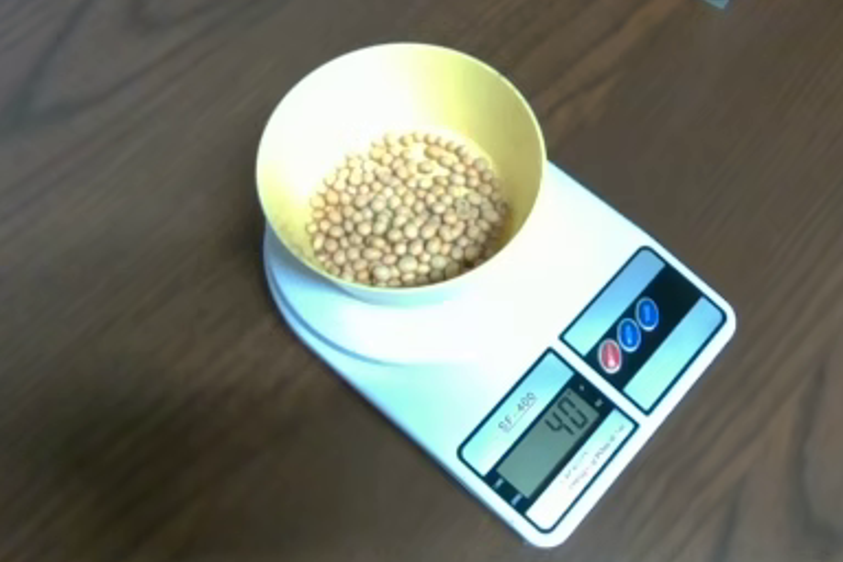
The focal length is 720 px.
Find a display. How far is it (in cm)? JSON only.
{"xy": [554, 435], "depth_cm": 32.4}
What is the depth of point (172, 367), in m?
0.350
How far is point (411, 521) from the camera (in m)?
0.328
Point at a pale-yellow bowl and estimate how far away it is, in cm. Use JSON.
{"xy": [394, 86], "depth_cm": 32.5}
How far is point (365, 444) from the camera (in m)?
0.339
